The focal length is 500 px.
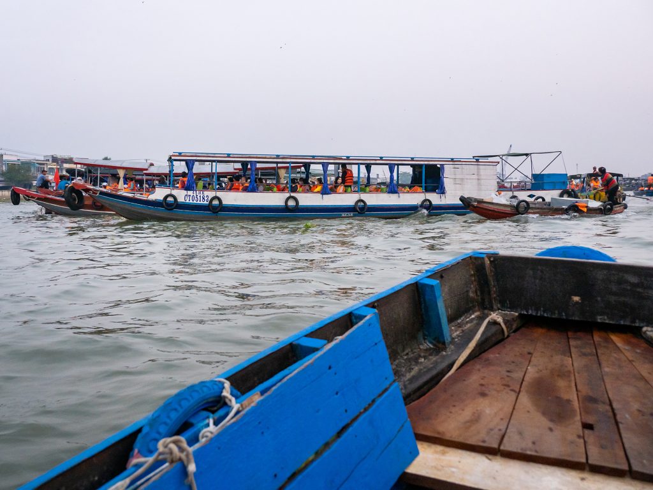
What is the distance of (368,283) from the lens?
696 centimetres

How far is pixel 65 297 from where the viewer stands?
634 centimetres

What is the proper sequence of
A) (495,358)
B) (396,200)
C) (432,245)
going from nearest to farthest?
(495,358), (432,245), (396,200)

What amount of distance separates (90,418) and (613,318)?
3.51 m

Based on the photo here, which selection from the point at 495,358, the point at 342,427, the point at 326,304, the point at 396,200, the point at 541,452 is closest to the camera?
the point at 342,427

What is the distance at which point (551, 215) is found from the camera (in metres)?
17.7

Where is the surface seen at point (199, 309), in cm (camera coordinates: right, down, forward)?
(-147, 74, 575)

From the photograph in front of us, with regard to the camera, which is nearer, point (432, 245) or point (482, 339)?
point (482, 339)

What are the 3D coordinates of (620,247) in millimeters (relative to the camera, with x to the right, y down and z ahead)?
(6414, 63, 10898)

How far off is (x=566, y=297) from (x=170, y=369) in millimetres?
3035

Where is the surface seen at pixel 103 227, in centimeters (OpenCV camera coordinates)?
(-717, -56, 1605)

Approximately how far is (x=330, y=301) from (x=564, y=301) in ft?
9.76

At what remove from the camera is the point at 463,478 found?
178 centimetres

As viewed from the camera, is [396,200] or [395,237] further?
[396,200]

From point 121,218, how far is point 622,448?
20.1m

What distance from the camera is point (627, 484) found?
1760mm

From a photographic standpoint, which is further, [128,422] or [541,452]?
[128,422]

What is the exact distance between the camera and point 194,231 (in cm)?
1455

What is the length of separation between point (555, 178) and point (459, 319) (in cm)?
2322

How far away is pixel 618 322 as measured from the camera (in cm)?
334

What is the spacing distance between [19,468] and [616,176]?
109ft

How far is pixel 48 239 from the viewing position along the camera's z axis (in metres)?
12.9

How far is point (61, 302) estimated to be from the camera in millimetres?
6113
